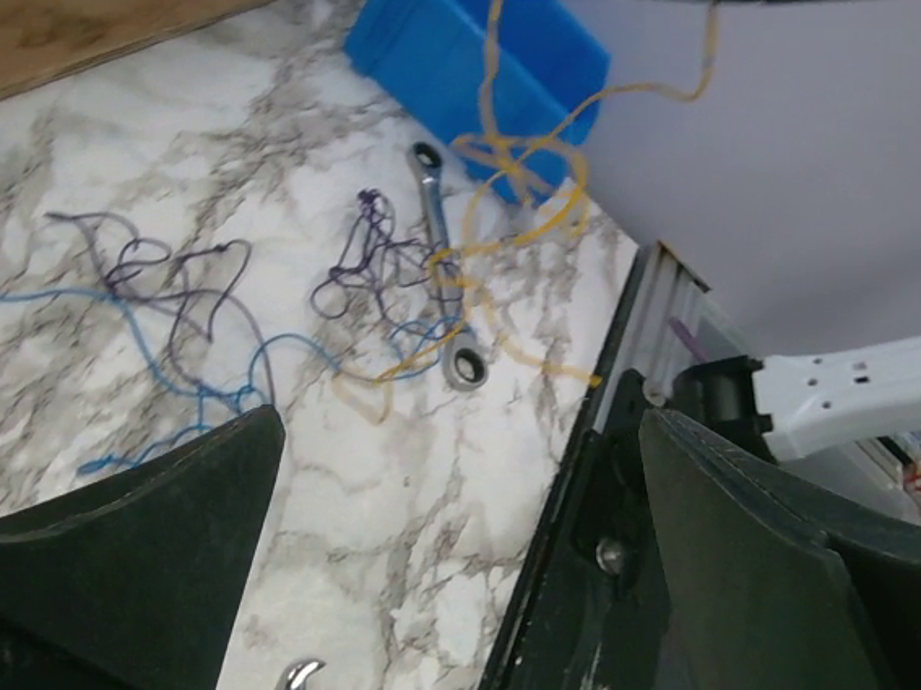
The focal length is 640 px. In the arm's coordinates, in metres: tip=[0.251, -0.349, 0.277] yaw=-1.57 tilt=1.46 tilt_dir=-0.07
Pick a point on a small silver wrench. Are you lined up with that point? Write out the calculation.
Small silver wrench: pixel (463, 359)
Going straight down, the gripper lands at: (198, 601)
Offset right in the image: about 0.153 m
Offset up in the image: about 0.197 m
Image right, in the arm's axes = (cos(yaw), sin(yaw)) = (cos(-1.57), sin(-1.57)) = (0.001, -1.000)
Image up, in the arm's axes = (-sin(yaw), cos(yaw)) = (1.000, 0.001)
Move = offset right * image right + offset up * image up = 0.153 * (0.001, -1.000) + 0.197 * (1.000, 0.001) = (0.197, -0.153) m
Target = tip + move = (0.251, -0.349) + (0.197, -0.153) = (0.448, -0.502) m
Distance to move = sqrt(0.197^2 + (-0.153)^2) = 0.249 m
Lined up (within 0.02 m)? 0.249 >= 0.02, so no
